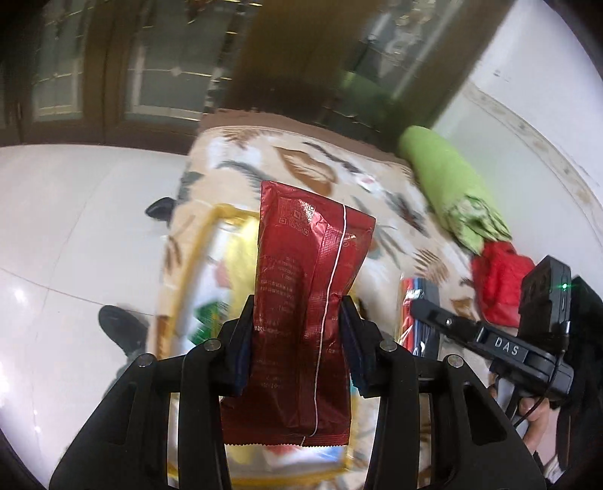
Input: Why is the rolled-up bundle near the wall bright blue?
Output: It's green, not blue.
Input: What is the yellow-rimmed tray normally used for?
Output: Holding or carrying items
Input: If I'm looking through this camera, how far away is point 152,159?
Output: 875 millimetres
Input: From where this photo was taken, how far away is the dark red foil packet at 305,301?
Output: 112 millimetres
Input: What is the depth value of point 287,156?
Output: 460 millimetres
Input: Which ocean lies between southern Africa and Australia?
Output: The Indian Ocean
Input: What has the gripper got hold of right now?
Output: It is holding a shiny dark red packet.
